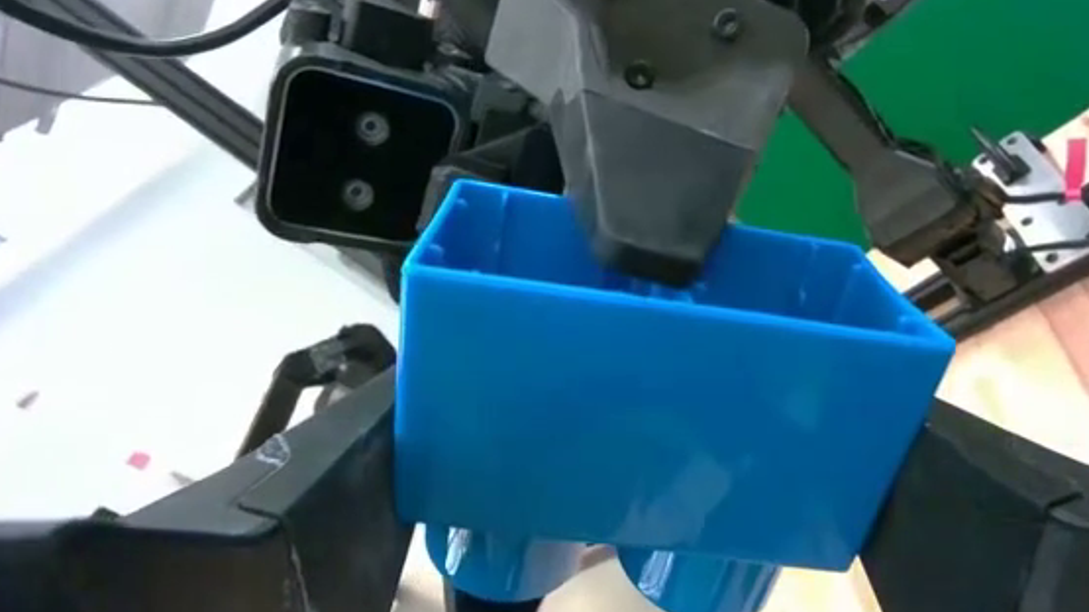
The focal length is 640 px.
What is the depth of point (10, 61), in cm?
285.5
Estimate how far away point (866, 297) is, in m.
0.091
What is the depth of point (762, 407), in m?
0.077
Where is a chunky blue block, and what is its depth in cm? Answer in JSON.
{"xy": [677, 424], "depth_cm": 7.8}
